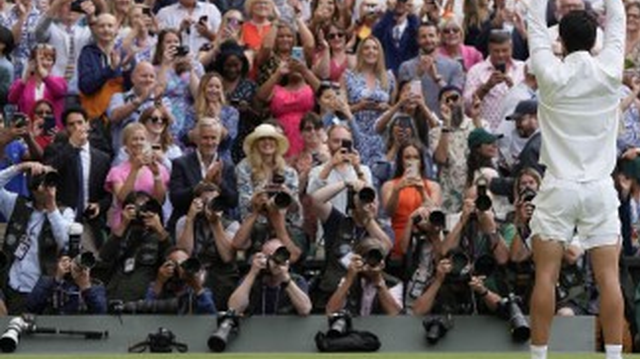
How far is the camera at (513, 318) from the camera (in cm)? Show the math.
Edge pixels: (508, 295), (524, 342)
Physical size ≈ 32.7 cm
Apparent size = sqrt((524 - 508)^2 + (342 - 295)^2) = 50 px
Focal length ≈ 2710 px
Distance from the camera = focal length * physical size / apparent size = 2710 * 32.7 / 50 = 1772.3 cm
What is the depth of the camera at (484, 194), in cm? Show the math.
Edge pixels: (484, 179), (483, 212)
Physical size ≈ 22.1 cm
Apparent size = sqrt((484 - 483)^2 + (212 - 179)^2) = 33 px
Distance from the camera = focal length * physical size / apparent size = 2710 * 22.1 / 33 = 1814.9 cm
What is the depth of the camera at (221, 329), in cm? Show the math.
Edge pixels: (233, 311), (215, 353)
Physical size ≈ 29.7 cm
Apparent size = sqrt((233 - 215)^2 + (353 - 311)^2) = 46 px
Distance from the camera = focal length * physical size / apparent size = 2710 * 29.7 / 46 = 1749.7 cm
